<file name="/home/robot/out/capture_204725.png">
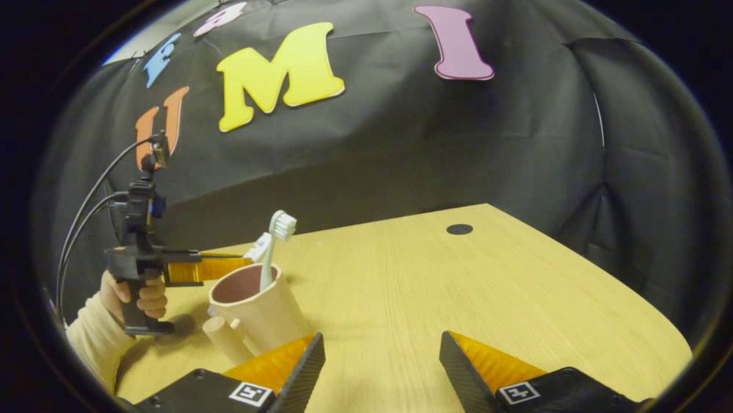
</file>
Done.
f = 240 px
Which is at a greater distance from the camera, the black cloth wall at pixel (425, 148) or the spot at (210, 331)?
black cloth wall at pixel (425, 148)
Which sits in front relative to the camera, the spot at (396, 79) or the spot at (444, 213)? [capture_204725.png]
spot at (396, 79)
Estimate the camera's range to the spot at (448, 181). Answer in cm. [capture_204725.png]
56
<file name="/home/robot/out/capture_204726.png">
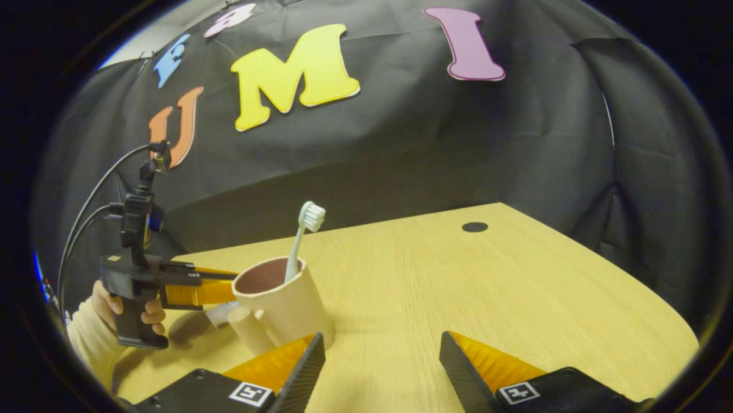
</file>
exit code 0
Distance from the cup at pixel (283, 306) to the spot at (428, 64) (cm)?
60
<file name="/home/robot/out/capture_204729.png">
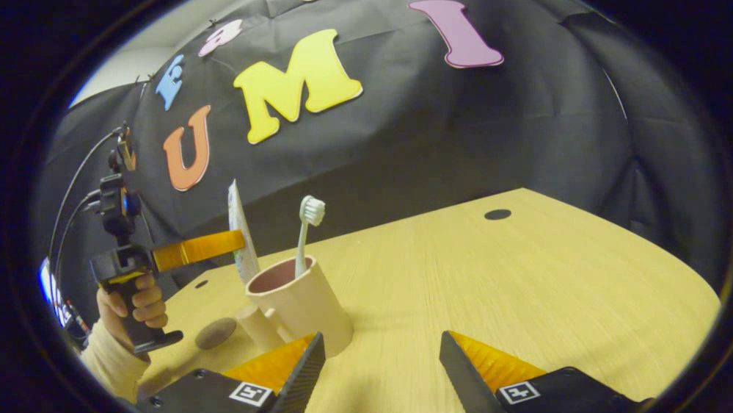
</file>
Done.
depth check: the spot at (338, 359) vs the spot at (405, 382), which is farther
spot at (338, 359)
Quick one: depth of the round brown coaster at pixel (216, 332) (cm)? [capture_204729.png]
28
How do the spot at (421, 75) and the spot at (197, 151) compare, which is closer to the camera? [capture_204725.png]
spot at (421, 75)
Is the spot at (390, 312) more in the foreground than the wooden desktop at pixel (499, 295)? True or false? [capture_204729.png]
False
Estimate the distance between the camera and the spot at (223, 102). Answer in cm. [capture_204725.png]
51
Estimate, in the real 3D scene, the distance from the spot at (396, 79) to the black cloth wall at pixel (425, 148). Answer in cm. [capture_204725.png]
20
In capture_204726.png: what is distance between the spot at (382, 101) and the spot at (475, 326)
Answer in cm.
53
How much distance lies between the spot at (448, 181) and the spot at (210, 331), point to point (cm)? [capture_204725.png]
57
